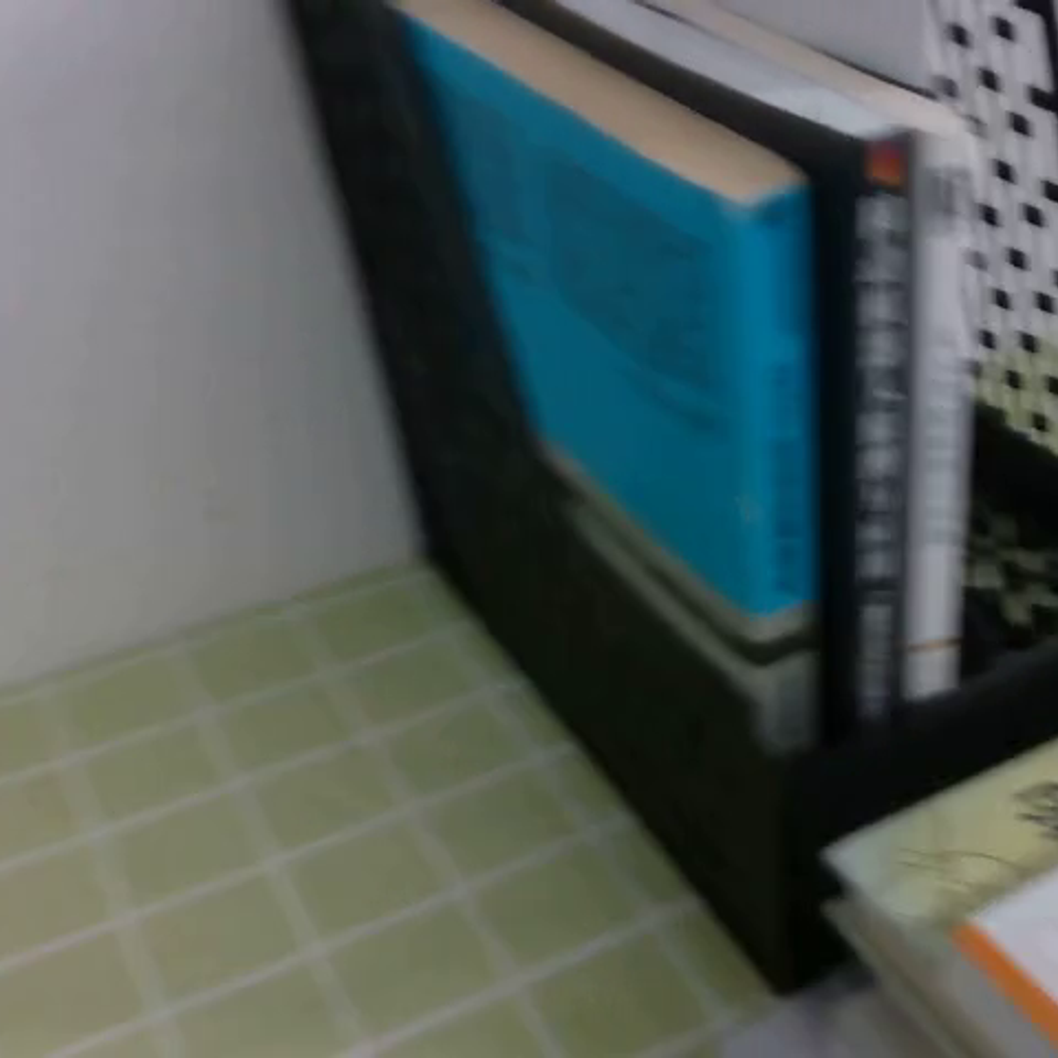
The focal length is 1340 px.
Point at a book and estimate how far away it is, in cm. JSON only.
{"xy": [642, 236], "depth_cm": 34.1}
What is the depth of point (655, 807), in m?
0.481
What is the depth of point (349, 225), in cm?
51.2
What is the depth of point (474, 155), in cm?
40.6
